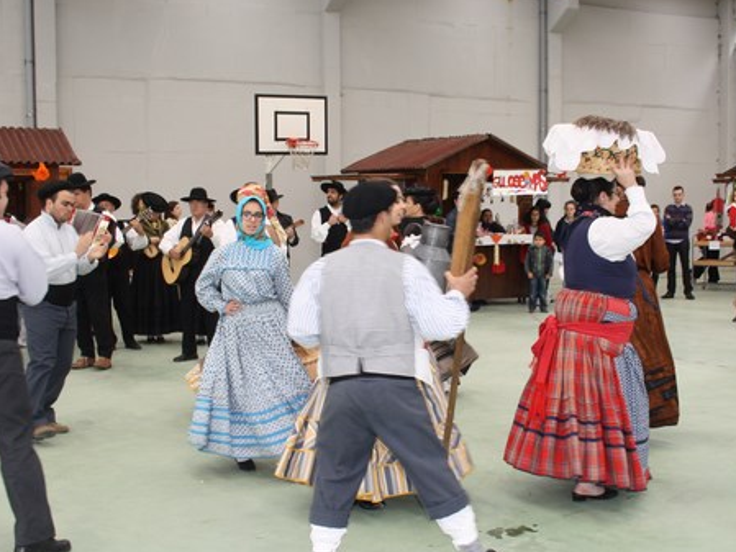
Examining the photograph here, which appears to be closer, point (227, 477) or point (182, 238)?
point (227, 477)

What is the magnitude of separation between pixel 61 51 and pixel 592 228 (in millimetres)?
11179

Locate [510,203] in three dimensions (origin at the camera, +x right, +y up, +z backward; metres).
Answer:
(2.37, 1.20, -16.94)

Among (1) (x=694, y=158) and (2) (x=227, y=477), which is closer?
(2) (x=227, y=477)

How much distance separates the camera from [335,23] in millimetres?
15557

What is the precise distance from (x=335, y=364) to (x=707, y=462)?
273cm

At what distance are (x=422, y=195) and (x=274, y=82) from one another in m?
9.51

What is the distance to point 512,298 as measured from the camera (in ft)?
46.4

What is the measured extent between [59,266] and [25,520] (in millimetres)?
1591

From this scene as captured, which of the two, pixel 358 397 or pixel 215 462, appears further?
pixel 215 462

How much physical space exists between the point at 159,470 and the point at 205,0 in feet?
35.3

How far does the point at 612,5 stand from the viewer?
18.3 metres

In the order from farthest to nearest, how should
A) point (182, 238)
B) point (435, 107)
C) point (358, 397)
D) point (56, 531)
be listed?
point (435, 107), point (182, 238), point (56, 531), point (358, 397)

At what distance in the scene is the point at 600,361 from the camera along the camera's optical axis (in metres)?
4.25

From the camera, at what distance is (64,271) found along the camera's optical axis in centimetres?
531

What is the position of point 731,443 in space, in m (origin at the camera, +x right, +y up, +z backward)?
(2.01, -0.92, -5.57)

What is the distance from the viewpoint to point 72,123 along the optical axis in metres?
14.0

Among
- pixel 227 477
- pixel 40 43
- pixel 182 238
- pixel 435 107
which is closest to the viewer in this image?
pixel 227 477

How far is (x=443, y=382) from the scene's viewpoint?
5205mm

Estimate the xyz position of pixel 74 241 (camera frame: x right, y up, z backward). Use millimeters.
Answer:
(-1654, 194, -5863)

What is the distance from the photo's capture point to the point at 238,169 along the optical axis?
15.1m

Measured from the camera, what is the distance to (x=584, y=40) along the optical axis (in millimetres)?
17991

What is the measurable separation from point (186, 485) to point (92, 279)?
4.00m
